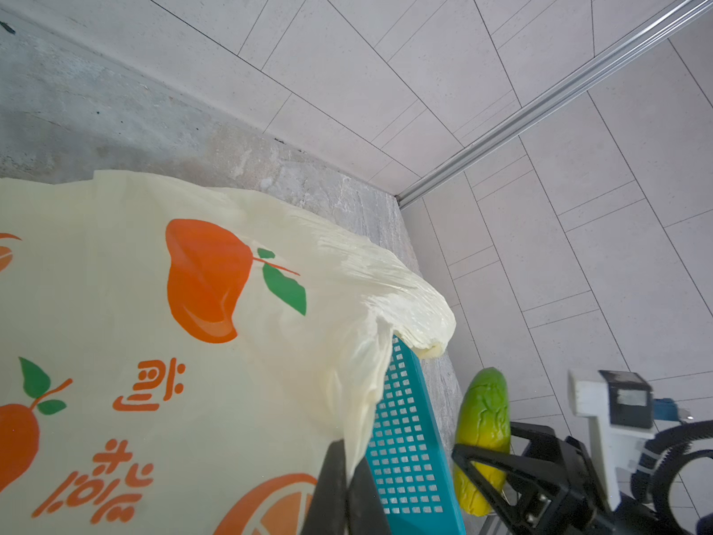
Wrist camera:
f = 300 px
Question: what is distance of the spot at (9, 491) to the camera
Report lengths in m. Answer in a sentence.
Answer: In camera coordinates, the spot at (9, 491) has a depth of 0.137 metres.

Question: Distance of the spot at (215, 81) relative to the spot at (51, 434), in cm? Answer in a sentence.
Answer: The spot at (51, 434) and the spot at (215, 81) are 42.8 centimetres apart.

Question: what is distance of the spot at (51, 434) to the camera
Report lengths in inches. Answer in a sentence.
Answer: In camera coordinates, the spot at (51, 434) has a depth of 6.4 inches.

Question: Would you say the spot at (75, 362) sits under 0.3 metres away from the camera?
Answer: Yes

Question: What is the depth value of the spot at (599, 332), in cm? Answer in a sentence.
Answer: The spot at (599, 332) has a depth from the camera of 62.4 centimetres.

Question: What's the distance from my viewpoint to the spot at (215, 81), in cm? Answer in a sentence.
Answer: The camera is separated from the spot at (215, 81) by 42.5 centimetres.

